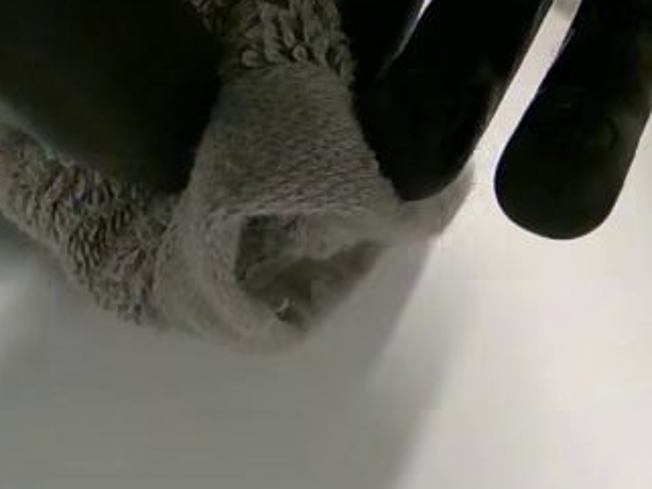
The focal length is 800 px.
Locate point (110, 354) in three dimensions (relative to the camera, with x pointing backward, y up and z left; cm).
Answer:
(-18.2, -2.5, 4.9)

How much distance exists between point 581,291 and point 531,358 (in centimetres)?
6.1

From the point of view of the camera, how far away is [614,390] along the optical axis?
0.973 ft

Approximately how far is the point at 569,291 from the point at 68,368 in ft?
0.695

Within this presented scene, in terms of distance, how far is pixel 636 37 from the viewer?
0.114 meters

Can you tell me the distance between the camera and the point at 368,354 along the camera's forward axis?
0.774 feet

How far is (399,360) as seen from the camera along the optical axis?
24.1 centimetres

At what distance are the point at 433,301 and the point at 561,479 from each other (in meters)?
0.069

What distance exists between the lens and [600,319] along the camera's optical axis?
32.0cm

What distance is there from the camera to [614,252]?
369 millimetres

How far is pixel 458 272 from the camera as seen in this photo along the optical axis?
0.285 meters

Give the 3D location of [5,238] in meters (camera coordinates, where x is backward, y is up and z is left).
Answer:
(-0.185, 0.001, 0.075)

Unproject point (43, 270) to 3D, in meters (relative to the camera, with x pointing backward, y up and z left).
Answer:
(-0.185, -0.006, 0.066)

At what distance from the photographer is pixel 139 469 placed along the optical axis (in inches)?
6.62

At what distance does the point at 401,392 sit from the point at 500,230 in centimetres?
10.7

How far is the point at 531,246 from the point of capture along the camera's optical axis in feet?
1.060

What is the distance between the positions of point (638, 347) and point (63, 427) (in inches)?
9.45
